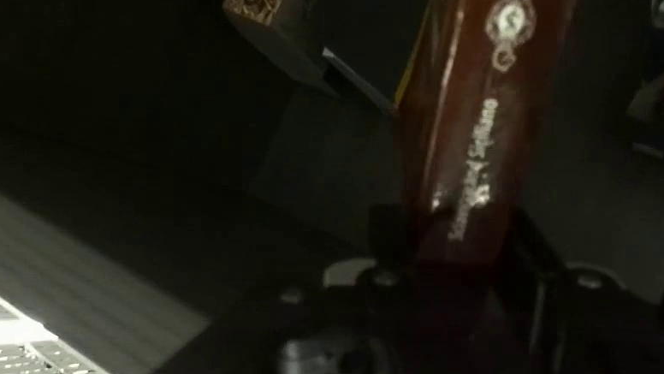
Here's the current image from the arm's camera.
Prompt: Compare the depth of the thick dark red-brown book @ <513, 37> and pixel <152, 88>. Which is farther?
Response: pixel <152, 88>

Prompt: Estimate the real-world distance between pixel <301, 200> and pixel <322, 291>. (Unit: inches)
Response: roughly 16 inches

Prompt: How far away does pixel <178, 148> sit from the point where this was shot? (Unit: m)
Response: roughly 0.44 meters

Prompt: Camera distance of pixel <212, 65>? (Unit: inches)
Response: roughly 17 inches

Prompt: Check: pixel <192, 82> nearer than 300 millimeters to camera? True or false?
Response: false

